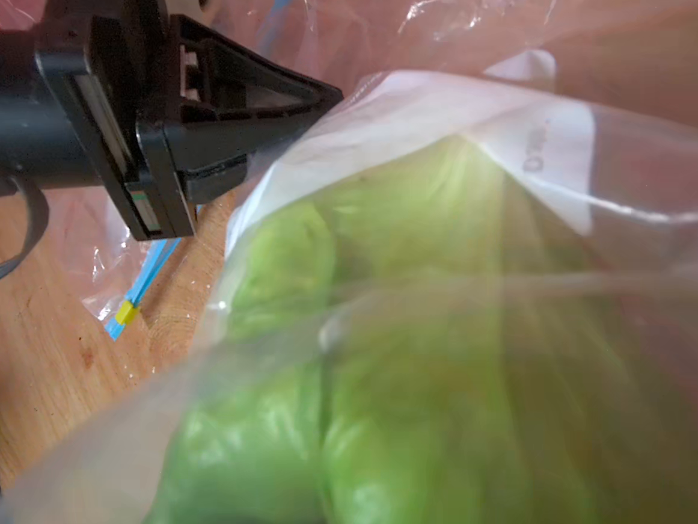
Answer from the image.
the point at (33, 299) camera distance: 39.8 cm.
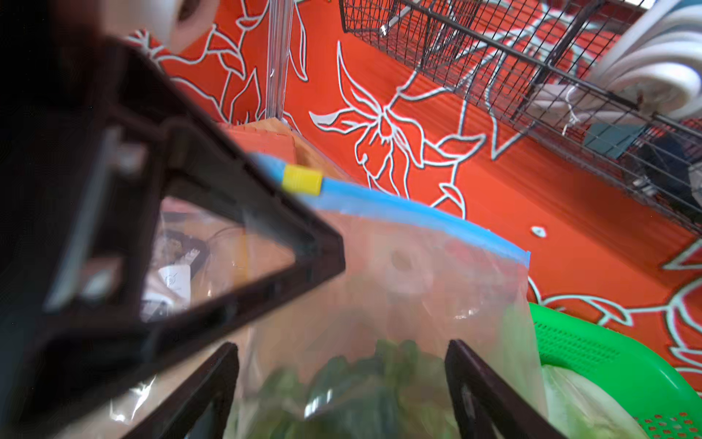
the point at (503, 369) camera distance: 23.7 cm.
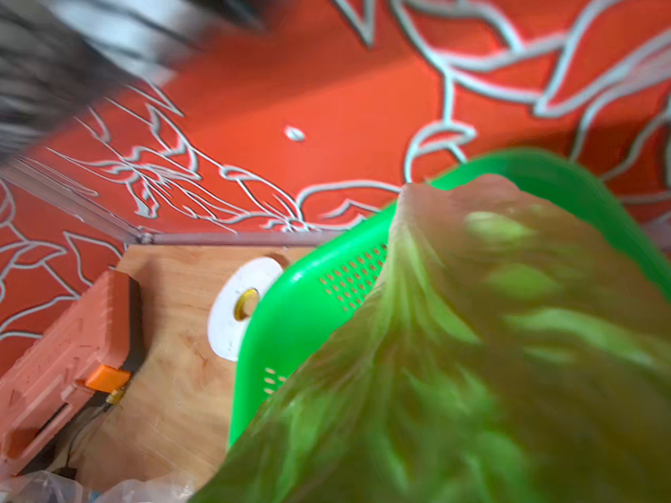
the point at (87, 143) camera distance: 52.4 cm.
